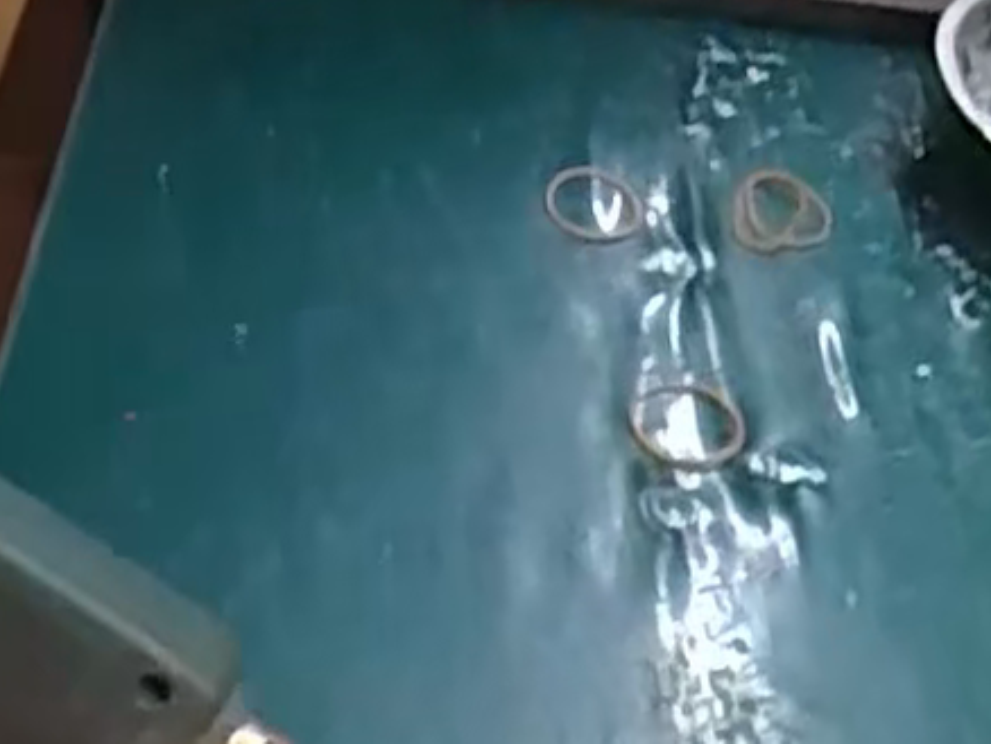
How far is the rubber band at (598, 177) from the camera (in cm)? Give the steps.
Opposite edges: (543, 206), (643, 206)
True size ≈ 3.2 cm
Size in the image = 643 - 543 = 100 px
Focal length ≈ 1610 px
Depth = focal length · true size / size in the image = 1610 · 3.2 / 100 = 51.5 cm
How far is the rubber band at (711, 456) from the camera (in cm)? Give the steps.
Opposite edges: (626, 426), (746, 426)
True size ≈ 3.3 cm
Size in the image = 746 - 626 = 120 px
Depth = focal length · true size / size in the image = 1610 · 3.3 / 120 = 44.3 cm
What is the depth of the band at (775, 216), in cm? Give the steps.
Opposite edges: (730, 217), (832, 217)
True size ≈ 3.3 cm
Size in the image = 832 - 730 = 102 px
Depth = focal length · true size / size in the image = 1610 · 3.3 / 102 = 52.1 cm
